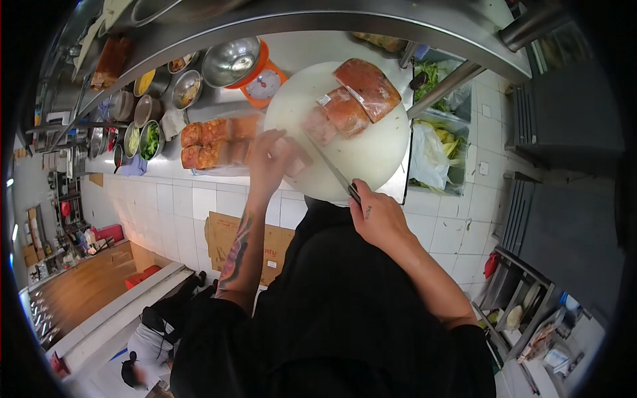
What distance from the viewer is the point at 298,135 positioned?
1.615 feet

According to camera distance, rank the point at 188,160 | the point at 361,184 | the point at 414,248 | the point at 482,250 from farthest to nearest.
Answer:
the point at 482,250
the point at 188,160
the point at 361,184
the point at 414,248

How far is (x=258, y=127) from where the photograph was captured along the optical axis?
52.7 cm

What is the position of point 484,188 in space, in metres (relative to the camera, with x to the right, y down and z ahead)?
(1.324, -0.129, 1.253)

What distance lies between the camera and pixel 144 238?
5.348 ft

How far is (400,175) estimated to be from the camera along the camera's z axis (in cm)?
56.9

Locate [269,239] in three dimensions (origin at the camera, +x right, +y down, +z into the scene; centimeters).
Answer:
(-38.4, 27.4, 153.8)

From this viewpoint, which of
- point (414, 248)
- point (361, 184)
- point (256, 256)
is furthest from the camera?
point (256, 256)

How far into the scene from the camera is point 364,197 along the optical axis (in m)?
0.37

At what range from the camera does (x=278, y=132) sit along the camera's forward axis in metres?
0.44

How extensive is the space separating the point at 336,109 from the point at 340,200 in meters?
0.22

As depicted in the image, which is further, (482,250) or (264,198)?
(482,250)

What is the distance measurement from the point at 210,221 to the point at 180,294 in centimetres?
69.0

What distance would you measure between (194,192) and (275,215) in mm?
783

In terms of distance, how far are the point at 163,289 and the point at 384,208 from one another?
178.0 centimetres

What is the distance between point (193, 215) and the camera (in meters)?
1.59

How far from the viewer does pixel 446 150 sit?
0.75 metres

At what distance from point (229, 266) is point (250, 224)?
0.11 meters

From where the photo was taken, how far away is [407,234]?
32.9cm

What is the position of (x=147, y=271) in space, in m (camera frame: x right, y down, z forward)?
(-1.619, 0.638, 1.341)

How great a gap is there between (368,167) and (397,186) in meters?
0.16

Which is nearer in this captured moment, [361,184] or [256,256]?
[361,184]
